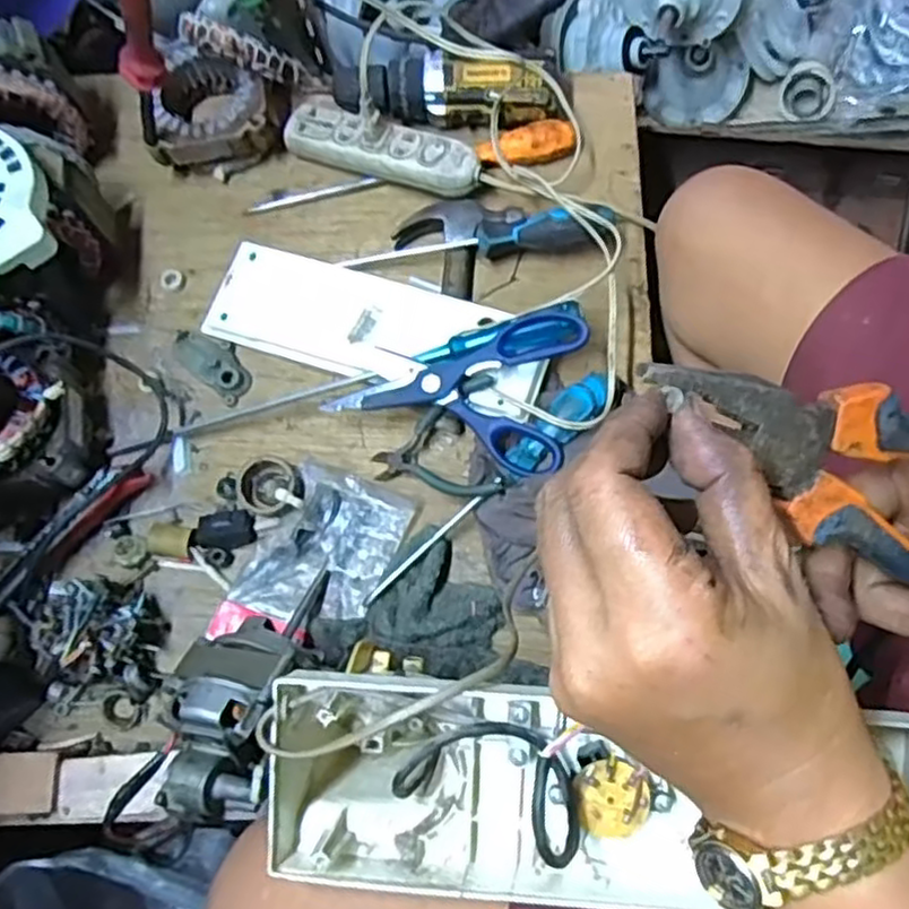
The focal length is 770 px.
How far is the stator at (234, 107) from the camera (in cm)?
66.4
